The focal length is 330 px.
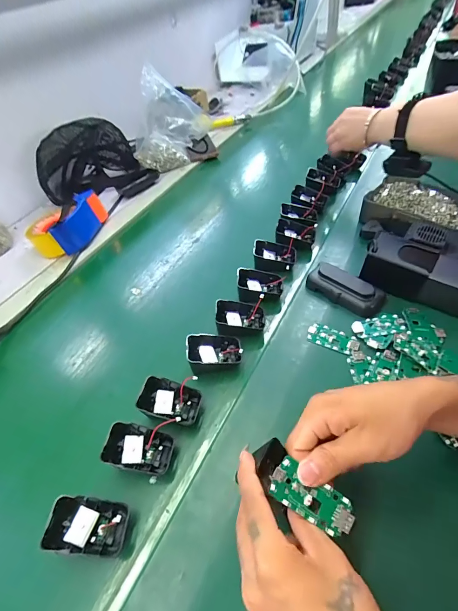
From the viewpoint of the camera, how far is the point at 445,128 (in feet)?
1.46

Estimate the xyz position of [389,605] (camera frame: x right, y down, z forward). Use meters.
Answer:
(0.127, 0.236, 0.258)

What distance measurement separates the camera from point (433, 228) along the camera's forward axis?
1.585 ft

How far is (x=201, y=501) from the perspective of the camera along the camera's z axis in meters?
0.32

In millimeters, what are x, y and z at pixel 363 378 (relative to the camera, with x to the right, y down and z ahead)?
(158, 86, 387)

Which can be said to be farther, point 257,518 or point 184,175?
point 184,175

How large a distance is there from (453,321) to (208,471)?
0.36 metres

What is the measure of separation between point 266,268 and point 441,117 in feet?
1.02

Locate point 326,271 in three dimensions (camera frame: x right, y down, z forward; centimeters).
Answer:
(14.3, -4.9, 47.9)

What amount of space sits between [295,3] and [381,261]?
1340 mm

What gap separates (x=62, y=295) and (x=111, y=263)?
0.431ft

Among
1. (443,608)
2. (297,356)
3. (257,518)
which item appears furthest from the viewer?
(297,356)

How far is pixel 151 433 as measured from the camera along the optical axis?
35.4cm

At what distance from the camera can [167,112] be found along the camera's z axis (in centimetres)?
80.0

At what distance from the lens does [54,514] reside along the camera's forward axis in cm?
30.0

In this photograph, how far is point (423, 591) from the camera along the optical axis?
263 millimetres

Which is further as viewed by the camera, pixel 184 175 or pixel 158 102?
pixel 184 175

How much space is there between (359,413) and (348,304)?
23.1 centimetres

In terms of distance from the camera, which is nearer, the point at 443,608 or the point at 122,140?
the point at 443,608

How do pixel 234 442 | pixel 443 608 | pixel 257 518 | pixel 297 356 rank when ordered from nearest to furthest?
pixel 257 518 < pixel 443 608 < pixel 234 442 < pixel 297 356

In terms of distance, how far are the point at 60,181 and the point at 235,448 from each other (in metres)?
0.73

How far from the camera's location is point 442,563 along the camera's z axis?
274mm

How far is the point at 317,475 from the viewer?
0.827ft
